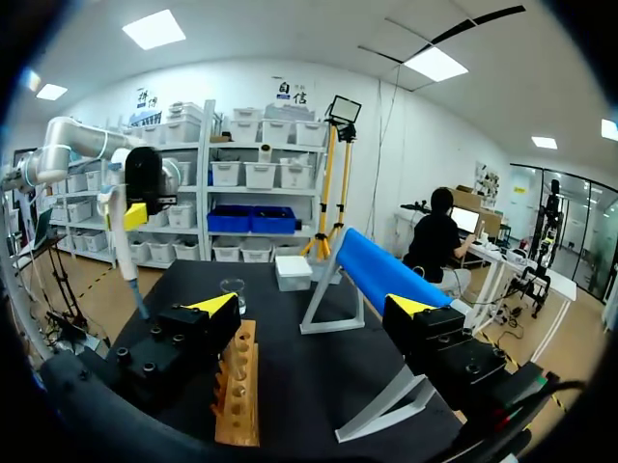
Q: Which has the larger distance to the camera, the spot at pixel <314, 141> or the spot at pixel <328, 326>? Format: JSON
A: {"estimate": "spot at pixel <314, 141>"}
Q: Can you measure the spot at pixel <350, 219> to the spot at pixel <476, 216>? (in centimeters) Format: JSON
A: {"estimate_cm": 159}
Q: What is the depth separation between the spot at pixel <227, 247> and the spot at pixel <350, 219>, the farther of the two? (in centimeters) Format: JSON
A: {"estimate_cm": 70}
Q: the spot at pixel <242, 343> further from lens than the spot at pixel <193, 296>
Format: JSON
A: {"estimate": false}
Q: The spot at pixel <476, 216> is how far from the camera? (in centimeters) Format: JSON
A: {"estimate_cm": 151}
Q: Now find how far the spot at pixel <193, 296> is from the spot at pixel <314, 141>. (in centimeters) Format: JSON
A: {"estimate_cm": 169}
